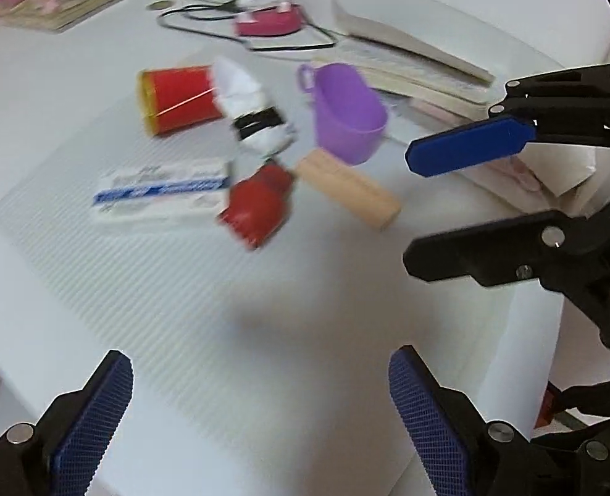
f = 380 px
Depth estimate for the spot at column 375, row 210, please. Give it in cm. Tell me briefly.
=> Somewhere near 29.2 centimetres.
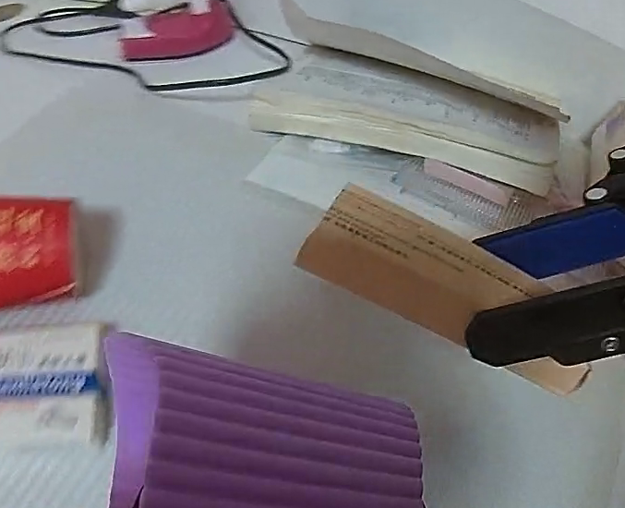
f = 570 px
Depth estimate for the spot at column 240, row 243, please. Give it in cm. Tell me briefly.
=> Somewhere near 31.1 centimetres.
